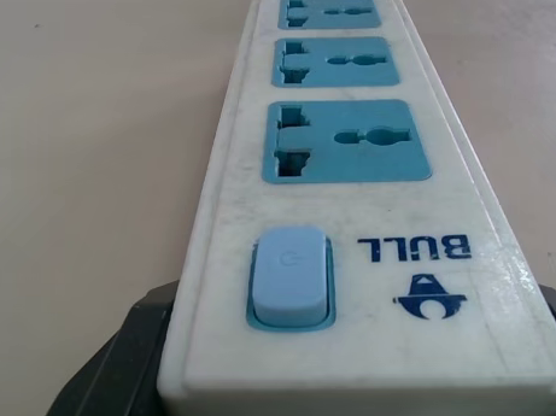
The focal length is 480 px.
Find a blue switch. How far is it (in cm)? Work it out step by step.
Pixel: (290, 283)
Endpoints: (253, 276), (327, 276)
Span in the image = 327 - 253 = 74 px
True span ≈ 1.1 cm
Distance = focal length · true span / span in the image = 480 · 1.1 / 74 = 7.1 cm
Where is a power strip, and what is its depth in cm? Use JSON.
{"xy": [362, 332], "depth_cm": 6.7}
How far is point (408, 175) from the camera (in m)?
0.092
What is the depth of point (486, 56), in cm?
21.6
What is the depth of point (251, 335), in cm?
6.7
